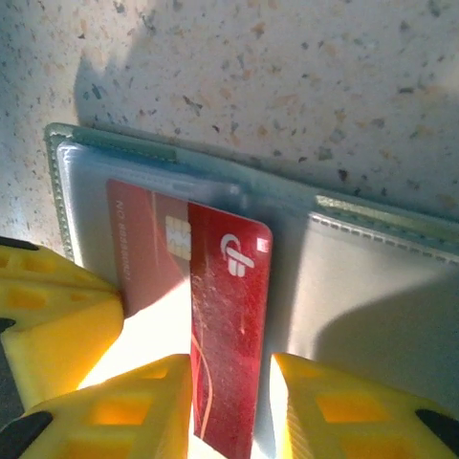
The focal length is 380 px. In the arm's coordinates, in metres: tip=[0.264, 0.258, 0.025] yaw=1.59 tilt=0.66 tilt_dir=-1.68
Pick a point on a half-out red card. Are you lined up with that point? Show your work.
Half-out red card: at (169, 239)
Going straight down, the gripper lands at: (246, 357)
Gap right in the image: about -0.024 m
Gap up in the image: about 0.028 m
Image right, in the arm's axes = (cos(yaw), sin(yaw)) = (cos(1.59), sin(1.59)) = (-0.019, 1.000)
Image up, in the arm's axes = (-sin(yaw), cos(yaw)) = (-1.000, -0.019)
Move = gap right * image right + gap up * image up = -0.024 * (-0.019, 1.000) + 0.028 * (-1.000, -0.019) = (-0.028, -0.025) m
Goal = tip + move = (0.264, 0.258) + (-0.028, -0.025) = (0.236, 0.233) m
Distance to move = sqrt((-0.028)^2 + (-0.025)^2) = 0.038 m
Lined up (within 0.02 m)? 0.038 >= 0.02, so no
